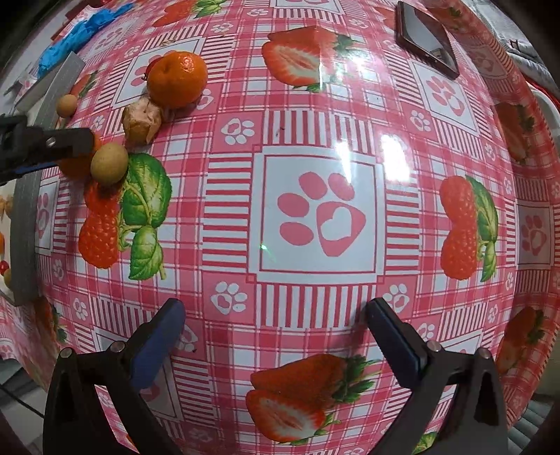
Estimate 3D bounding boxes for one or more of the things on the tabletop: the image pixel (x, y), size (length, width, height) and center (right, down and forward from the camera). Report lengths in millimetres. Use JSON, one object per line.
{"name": "beige ginger piece", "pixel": [141, 119], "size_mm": [30, 24, 24], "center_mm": [-82, -66, 104]}

